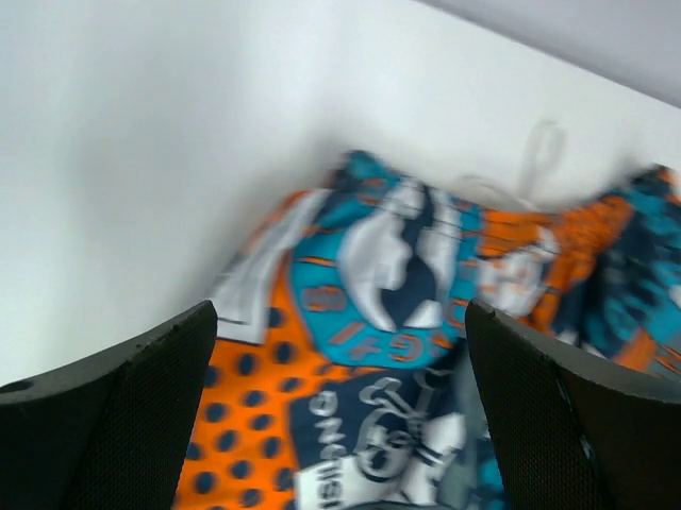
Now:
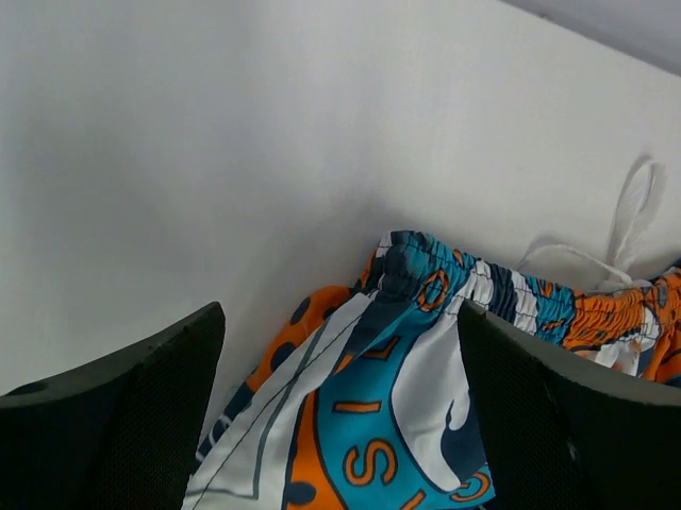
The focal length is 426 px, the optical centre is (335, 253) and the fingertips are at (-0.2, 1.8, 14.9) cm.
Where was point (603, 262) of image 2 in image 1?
[515, 196]
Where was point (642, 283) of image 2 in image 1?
[543, 211]
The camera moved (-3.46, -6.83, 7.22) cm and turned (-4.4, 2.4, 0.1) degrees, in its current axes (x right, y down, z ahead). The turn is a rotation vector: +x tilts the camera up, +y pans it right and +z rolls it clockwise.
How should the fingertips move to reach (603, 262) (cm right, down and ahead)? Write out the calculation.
In image 1: (515, 196)
Lens distortion: small
Corrected for the turn = (515, 196) rotated by (4.4, -2.4, -0.1) degrees = (496, 163)
Parallax in x = 496 - 603 = -107 px
Pixels from centre = 496 - 335 = 161 px
Depth = (focal length × move right - pixels from centre × move ahead) / parallax = (426 × (-3.46) - 161 × 7.22) / (-107) = (-1473.96 - 1162.42) / (-107) = -2636.38 / (-107) = 24.6 cm
Right of the camera ≈ 15.8 cm
Down from the camera ≈ 0.6 cm
Offset = (right, down, depth) - fingertips = (15.8, 0.6, 24.6) - (-0.2, 1.8, 14.9) = (16.0, -1.2, 9.7) cm
Between the fingers? no
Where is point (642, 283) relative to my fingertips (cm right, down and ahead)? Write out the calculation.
In image 1: (543, 211)
Lens distortion: small
Corrected for the turn = (543, 211) rotated by (4.4, -2.4, -0.1) degrees = (523, 178)
Parallax in x = 523 - 642 = -119 px
Pixels from centre = 523 - 335 = 188 px
Depth = (focal length × move right - pixels from centre × move ahead) / parallax = (426 × (-3.46) - 188 × 7.22) / (-119) = (-1473.96 - 1357.36) / (-119) = -2831.32 / (-119) = 23.8 cm
Right of the camera ≈ 17.5 cm
Down from the camera ≈ 1.7 cm
Offset = (right, down, depth) - fingertips = (17.5, 1.7, 23.8) - (-0.2, 1.8, 14.9) = (17.7, -0.1, 8.9) cm
Between the fingers? no
